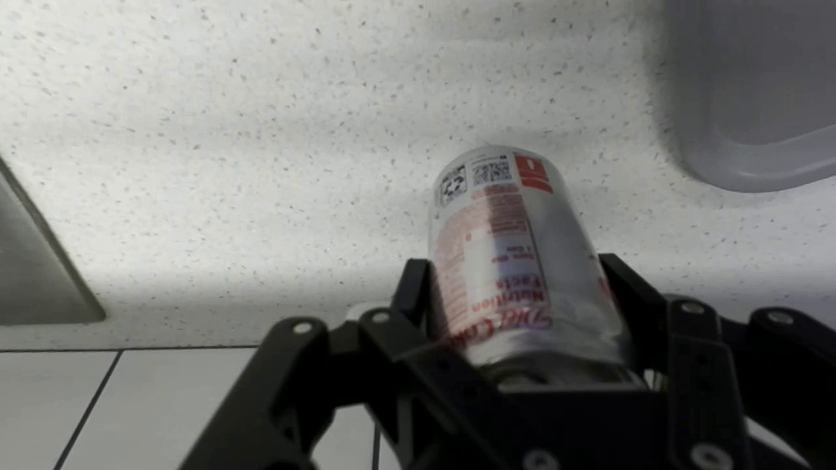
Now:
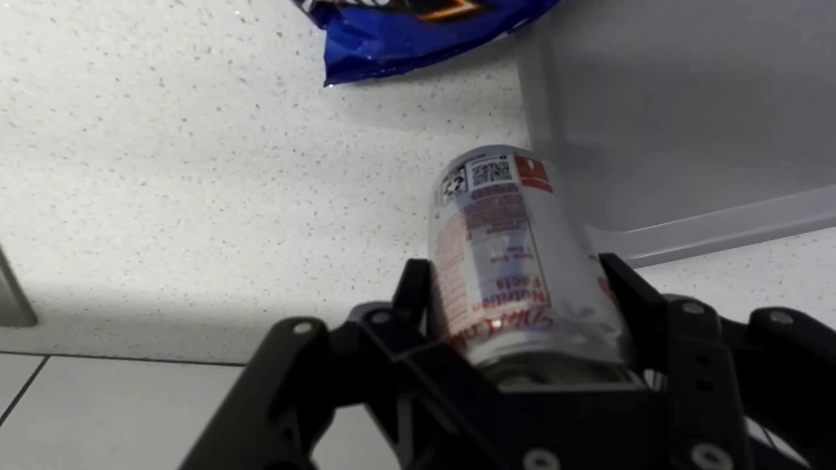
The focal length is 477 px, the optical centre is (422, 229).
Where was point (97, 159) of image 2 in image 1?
[143, 122]
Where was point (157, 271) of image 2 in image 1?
[222, 248]
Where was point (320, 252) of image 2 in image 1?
[399, 208]
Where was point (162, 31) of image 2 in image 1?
out of view
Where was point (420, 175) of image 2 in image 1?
[517, 99]
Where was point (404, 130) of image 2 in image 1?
[497, 40]
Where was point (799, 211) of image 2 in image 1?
out of view
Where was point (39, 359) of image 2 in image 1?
[113, 354]
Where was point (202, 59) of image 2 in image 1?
out of view
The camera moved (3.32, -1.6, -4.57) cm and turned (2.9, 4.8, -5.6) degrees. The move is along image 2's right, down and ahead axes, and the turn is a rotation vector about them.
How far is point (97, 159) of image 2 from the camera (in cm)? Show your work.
Same point in image 1: (143, 122)
Lens distortion: small
With the camera's turn undone = (143, 122) rotated by (-2.9, -4.8, 5.6) degrees = (102, 112)
Shift in y = 112 − 159 = -47 px
Pixels from centre = 112 − 229 = -117 px
Depth = (focal length × move down − pixels from centre × move ahead) ÷ shift = (477 × (-1.6) − (-117) × (-4.57)) ÷ (-47) = (-763.2 − 534.69) ÷ (-47) = -1297.89 ÷ (-47) = 27.6 cm
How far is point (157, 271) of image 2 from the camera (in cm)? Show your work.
Same point in image 1: (222, 248)
Lens distortion: small
With the camera's turn undone = (222, 248) rotated by (-2.9, -4.8, 5.6) degrees = (171, 251)
Shift in y = 251 − 271 = -20 px
Pixels from centre = 251 − 229 = 22 px
Depth = (focal length × move down − pixels from centre × move ahead) ÷ shift = (477 × (-1.6) − 22 × (-4.57)) ÷ (-20) = (-763.2 − (-100.54)) ÷ (-20) = -662.66 ÷ (-20) = 33.1 cm
